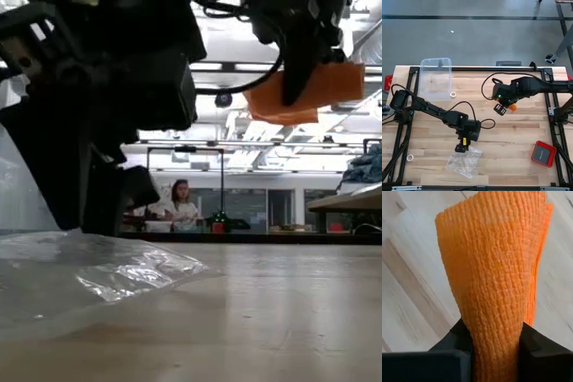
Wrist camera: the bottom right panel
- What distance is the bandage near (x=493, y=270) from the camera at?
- About 2.7 inches
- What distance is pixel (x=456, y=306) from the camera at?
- About 11.4 inches
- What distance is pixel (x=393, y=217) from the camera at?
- About 11.1 inches
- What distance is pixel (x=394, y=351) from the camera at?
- About 11.2 inches
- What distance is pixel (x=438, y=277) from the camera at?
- About 11.3 inches
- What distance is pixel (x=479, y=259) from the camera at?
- About 2.7 inches
